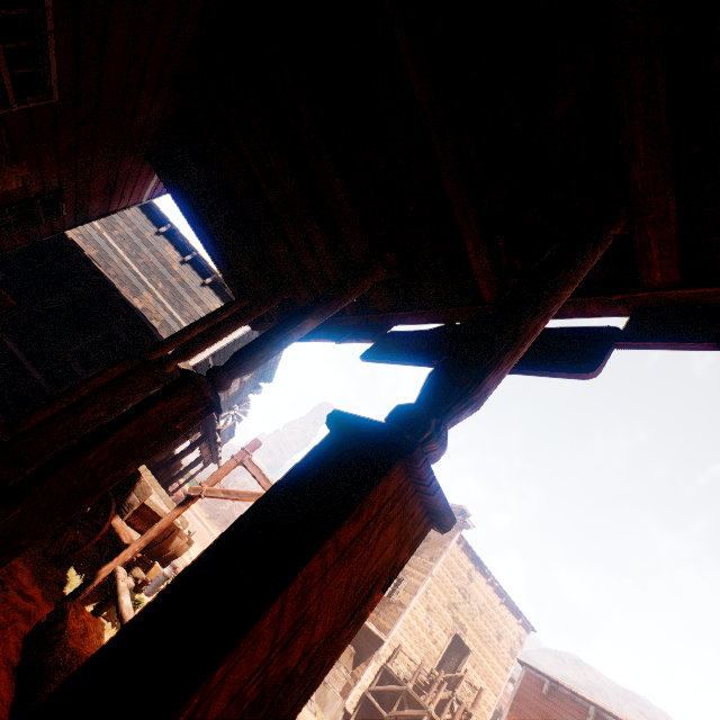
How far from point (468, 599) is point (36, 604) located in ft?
74.5

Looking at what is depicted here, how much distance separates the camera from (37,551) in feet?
17.5

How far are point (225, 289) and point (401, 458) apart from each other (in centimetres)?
1408

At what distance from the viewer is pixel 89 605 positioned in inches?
220

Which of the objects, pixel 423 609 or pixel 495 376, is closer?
pixel 495 376

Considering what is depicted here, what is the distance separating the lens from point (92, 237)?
12.8 m

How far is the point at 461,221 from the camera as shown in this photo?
271 cm

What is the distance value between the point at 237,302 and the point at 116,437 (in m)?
4.46

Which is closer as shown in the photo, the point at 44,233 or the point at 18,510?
the point at 18,510

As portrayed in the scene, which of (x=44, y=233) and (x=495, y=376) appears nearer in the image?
(x=495, y=376)

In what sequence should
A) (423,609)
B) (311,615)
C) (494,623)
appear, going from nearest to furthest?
(311,615), (423,609), (494,623)

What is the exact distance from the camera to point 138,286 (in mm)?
12641

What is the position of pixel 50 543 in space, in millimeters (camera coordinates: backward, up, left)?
(-6027, -3080, 5189)

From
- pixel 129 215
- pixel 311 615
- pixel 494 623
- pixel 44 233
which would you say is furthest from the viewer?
pixel 494 623

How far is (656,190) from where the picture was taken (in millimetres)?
1874

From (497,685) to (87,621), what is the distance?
84.1 ft

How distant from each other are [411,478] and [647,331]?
1830 mm

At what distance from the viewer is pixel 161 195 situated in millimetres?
8430

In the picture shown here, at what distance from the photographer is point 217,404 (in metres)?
2.54

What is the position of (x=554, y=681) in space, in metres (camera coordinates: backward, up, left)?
(-14.08, -12.56, -7.59)

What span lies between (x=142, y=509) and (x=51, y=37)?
6472 mm

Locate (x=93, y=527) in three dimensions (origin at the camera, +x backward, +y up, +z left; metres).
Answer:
(-6.12, -2.84, 4.52)

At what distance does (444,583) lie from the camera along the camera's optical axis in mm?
20922
